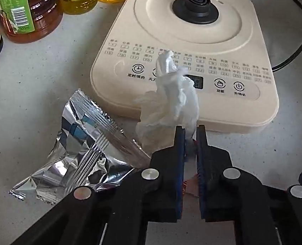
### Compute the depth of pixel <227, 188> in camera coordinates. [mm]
Around 72 millimeters

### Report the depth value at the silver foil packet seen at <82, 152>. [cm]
Around 12.7 centimeters

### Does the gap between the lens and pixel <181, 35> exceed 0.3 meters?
No

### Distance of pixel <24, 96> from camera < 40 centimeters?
Yes

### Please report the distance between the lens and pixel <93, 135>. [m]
Around 0.129 meters

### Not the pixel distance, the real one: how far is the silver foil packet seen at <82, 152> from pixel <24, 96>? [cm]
Around 11.0 centimeters

